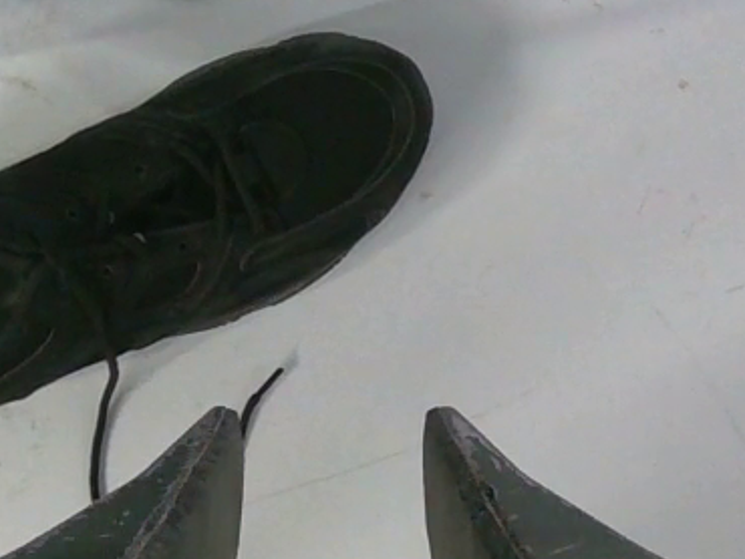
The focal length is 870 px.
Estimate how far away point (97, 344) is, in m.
0.33
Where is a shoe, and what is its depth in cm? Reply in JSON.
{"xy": [174, 220], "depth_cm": 31.8}
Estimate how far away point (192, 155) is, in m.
0.32
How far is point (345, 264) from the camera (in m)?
0.41
